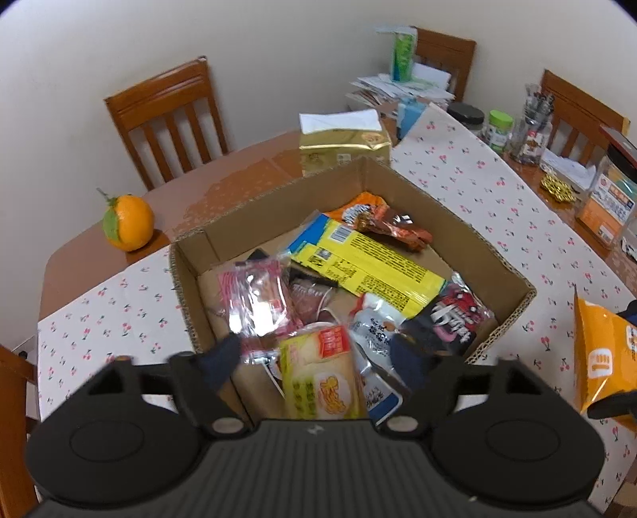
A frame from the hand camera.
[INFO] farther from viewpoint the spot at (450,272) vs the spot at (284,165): The spot at (284,165).
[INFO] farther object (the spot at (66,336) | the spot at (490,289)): The spot at (66,336).
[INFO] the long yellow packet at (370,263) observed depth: 11.3 inches.
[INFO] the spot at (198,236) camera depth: 11.5 inches.
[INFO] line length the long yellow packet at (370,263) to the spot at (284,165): 10.9 inches.
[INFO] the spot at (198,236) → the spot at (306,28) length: 45.1 inches.
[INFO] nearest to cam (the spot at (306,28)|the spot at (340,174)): The spot at (340,174).
